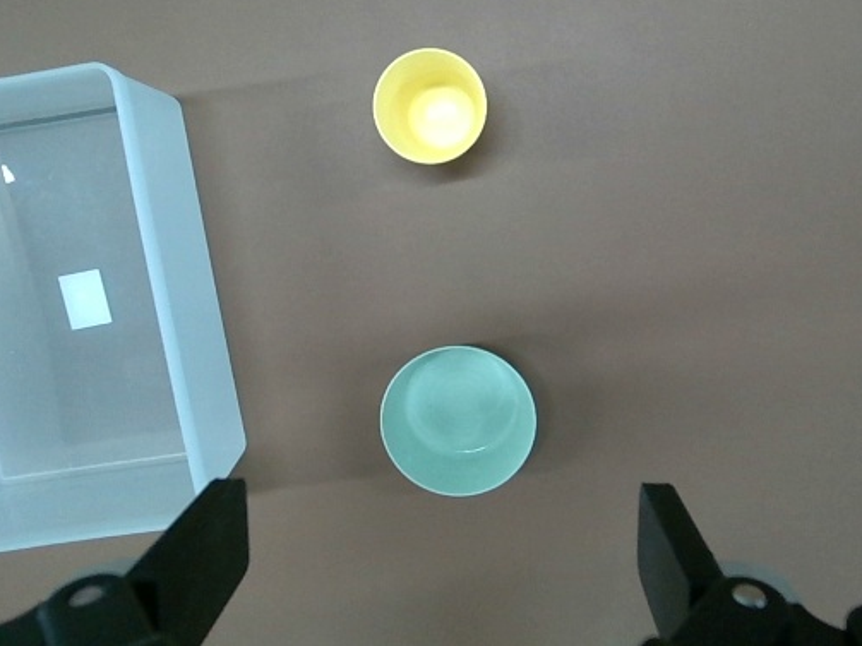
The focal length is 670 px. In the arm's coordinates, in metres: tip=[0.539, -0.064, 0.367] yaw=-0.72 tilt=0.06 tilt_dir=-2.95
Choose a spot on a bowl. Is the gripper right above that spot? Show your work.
Bowl: pixel (458, 420)
Where the gripper would land: (492, 258)
Offset right in the image ≈ -0.031 m
Offset up in the image ≈ -0.136 m
Image right, in the arm's axes = (cos(yaw), sin(yaw)) = (cos(-0.72), sin(-0.72)) = (0.752, -0.659)
Image up, in the arm's axes = (-sin(yaw), cos(yaw)) = (0.659, 0.752)
Move = offset right × image right + offset up × image up = -0.031 × (0.752, -0.659) + (-0.136) × (0.659, 0.752) = (-0.113, -0.082) m
Target = tip + move = (0.539, -0.064) + (-0.113, -0.082) = (0.426, -0.146) m
Length of the move = √((-0.113)² + (-0.082)²) = 0.140 m
Lined up (within 0.02 m)? 0.140 ≥ 0.02, so no
